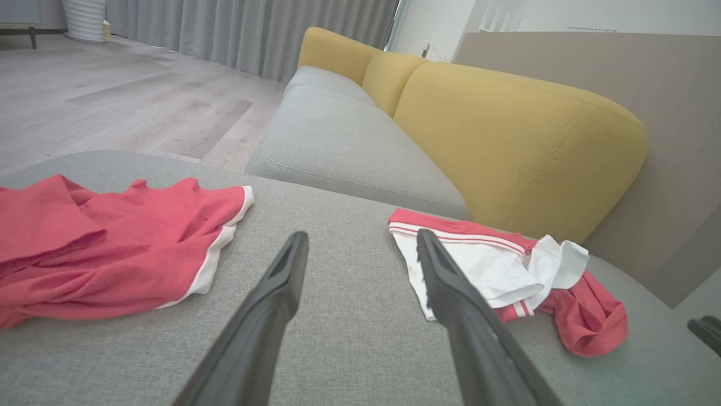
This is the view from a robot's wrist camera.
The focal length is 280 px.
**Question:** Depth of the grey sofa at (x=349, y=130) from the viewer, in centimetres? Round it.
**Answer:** That's 82cm.

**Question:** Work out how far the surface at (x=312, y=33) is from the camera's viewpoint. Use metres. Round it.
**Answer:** I'd say 2.45m.

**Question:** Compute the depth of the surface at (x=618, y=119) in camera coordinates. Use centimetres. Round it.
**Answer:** The depth is 58cm.

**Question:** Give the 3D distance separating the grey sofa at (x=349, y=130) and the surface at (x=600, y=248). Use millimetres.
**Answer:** They're about 771mm apart.

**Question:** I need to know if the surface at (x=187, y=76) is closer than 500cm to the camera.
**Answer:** yes

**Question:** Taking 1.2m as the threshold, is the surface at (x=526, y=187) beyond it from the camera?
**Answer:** no

